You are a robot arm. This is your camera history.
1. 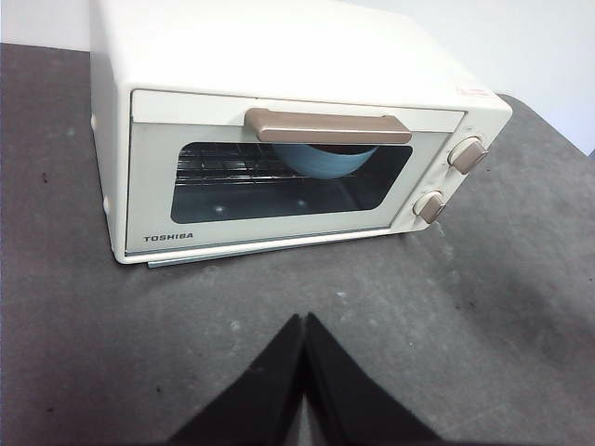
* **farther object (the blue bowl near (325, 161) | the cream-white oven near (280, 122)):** The blue bowl
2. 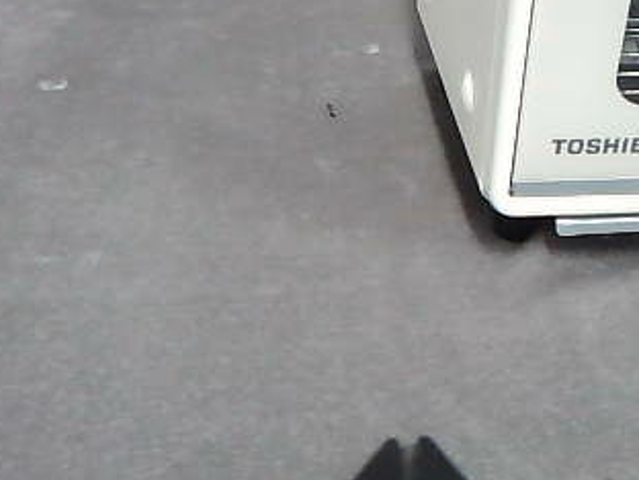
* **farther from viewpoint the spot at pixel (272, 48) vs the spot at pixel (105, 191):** The spot at pixel (272, 48)
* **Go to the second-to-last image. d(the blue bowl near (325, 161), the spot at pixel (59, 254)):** 10.1in
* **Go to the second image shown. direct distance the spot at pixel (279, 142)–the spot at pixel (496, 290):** 5.8in
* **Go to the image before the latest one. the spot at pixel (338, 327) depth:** 16.9in
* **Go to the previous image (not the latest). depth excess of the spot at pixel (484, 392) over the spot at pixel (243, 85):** 5.7in
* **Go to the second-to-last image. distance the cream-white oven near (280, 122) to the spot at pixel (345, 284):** 9.3in
